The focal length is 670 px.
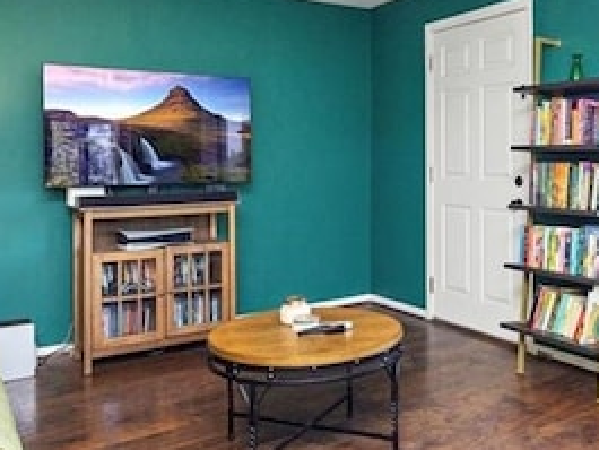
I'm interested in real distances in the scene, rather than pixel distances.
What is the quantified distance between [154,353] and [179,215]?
0.88 meters

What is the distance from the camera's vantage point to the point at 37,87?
14.2 ft

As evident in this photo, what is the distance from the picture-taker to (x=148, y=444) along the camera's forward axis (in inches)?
118

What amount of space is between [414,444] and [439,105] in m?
2.57

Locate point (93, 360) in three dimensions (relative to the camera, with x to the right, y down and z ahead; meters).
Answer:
(-1.13, 0.75, 4.21)

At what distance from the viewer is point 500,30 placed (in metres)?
4.02

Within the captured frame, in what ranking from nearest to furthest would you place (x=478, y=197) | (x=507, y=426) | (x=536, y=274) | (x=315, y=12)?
(x=507, y=426) → (x=536, y=274) → (x=478, y=197) → (x=315, y=12)

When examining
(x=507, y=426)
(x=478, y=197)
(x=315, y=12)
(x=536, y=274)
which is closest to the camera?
(x=507, y=426)

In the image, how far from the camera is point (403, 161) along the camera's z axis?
5064mm

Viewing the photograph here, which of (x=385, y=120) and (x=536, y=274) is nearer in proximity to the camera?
(x=536, y=274)

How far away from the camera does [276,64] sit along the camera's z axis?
16.4 feet

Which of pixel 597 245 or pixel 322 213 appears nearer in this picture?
pixel 597 245

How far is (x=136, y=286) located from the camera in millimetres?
4223

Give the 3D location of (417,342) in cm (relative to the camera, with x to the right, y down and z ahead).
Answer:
(77, 74, 429)

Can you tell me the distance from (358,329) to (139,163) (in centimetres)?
223

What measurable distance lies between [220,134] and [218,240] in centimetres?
73

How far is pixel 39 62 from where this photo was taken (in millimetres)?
4325

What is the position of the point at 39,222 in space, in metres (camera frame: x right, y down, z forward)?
(-1.52, -0.04, 4.41)

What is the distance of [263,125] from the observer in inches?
196

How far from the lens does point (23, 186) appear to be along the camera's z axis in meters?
4.35

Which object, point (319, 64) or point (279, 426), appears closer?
point (279, 426)

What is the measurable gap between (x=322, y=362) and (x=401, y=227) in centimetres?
285

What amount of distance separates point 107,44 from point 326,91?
1604mm
